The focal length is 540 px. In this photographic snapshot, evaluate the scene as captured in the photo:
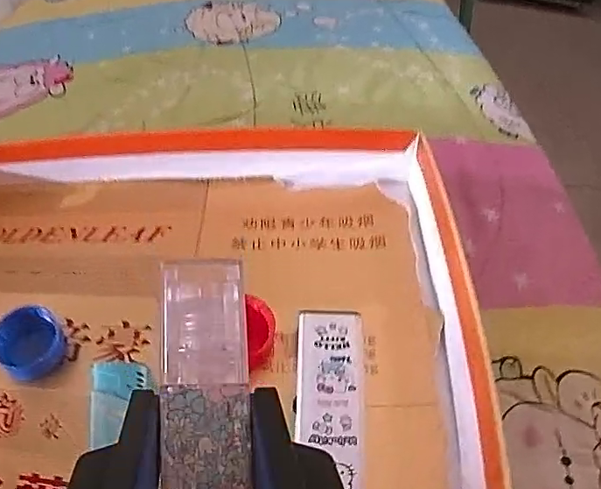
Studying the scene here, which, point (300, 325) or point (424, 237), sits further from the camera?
point (424, 237)

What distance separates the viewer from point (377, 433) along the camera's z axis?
18.8 centimetres

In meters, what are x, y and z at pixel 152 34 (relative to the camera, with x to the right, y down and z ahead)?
(-0.126, -0.188, 0.440)

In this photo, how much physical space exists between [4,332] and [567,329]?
248 millimetres

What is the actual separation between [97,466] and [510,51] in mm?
1833

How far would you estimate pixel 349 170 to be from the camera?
0.281 meters

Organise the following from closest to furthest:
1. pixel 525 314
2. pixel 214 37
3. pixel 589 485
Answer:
pixel 589 485 → pixel 525 314 → pixel 214 37

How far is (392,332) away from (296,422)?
6.1 centimetres

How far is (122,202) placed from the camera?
0.274m

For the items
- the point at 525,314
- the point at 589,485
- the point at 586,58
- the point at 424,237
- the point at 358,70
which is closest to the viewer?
the point at 589,485

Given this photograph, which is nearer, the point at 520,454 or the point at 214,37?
the point at 520,454

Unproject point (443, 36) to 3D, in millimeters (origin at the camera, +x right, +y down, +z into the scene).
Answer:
(132, -183, 442)

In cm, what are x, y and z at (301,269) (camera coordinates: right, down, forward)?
(0.0, 1.1, 24.2)

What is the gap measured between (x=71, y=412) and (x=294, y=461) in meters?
0.132

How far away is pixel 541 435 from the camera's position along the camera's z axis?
18.9cm

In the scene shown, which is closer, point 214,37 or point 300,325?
point 300,325

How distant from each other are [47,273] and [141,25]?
12.36 inches

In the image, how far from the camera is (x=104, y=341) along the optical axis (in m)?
0.209

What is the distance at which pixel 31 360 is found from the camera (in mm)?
196

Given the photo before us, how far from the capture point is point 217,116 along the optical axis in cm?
33.8

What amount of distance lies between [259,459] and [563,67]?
1.836 m

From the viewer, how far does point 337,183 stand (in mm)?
283

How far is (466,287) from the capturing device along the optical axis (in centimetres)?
19.9
